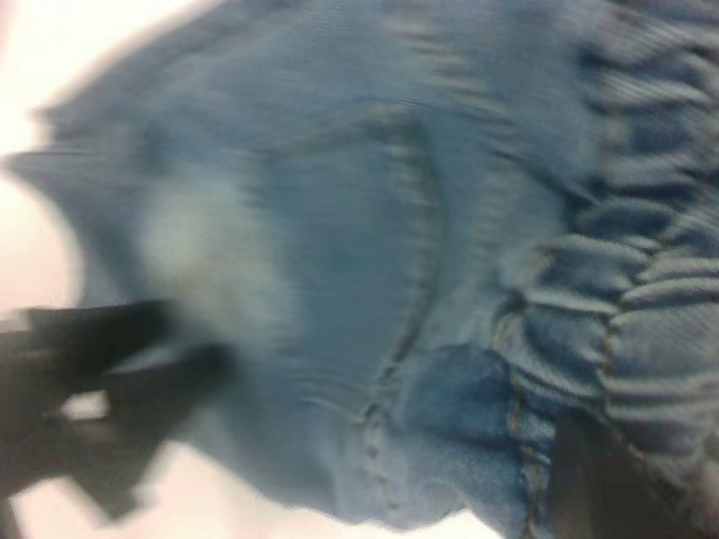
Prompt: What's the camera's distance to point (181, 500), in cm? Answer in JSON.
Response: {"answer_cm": 47.4}

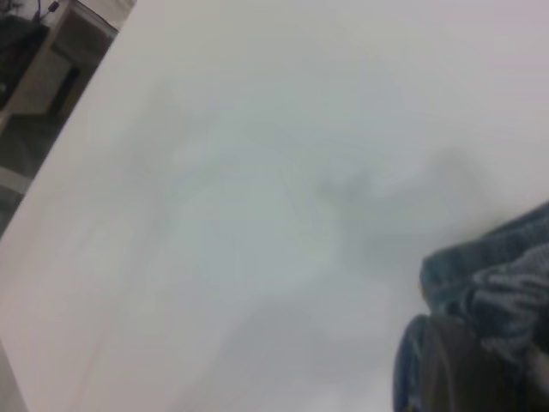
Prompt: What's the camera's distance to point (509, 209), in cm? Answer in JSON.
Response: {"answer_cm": 25.5}

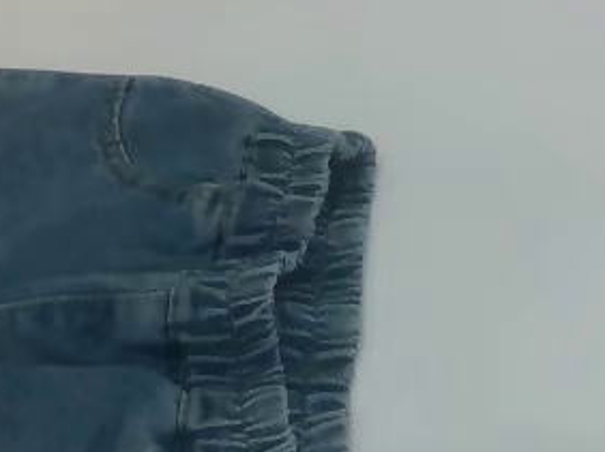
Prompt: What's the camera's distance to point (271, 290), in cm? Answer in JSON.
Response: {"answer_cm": 51.4}

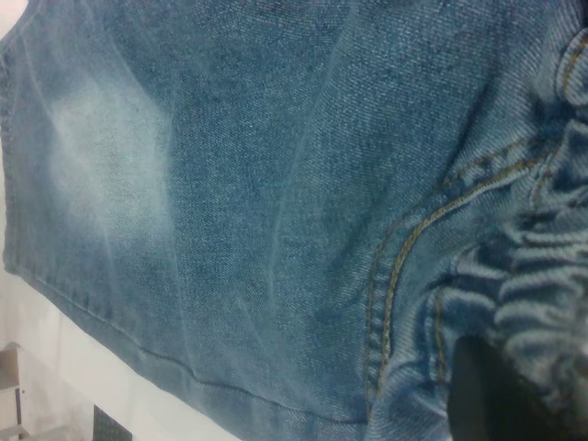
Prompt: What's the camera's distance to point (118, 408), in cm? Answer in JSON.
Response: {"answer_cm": 34.2}

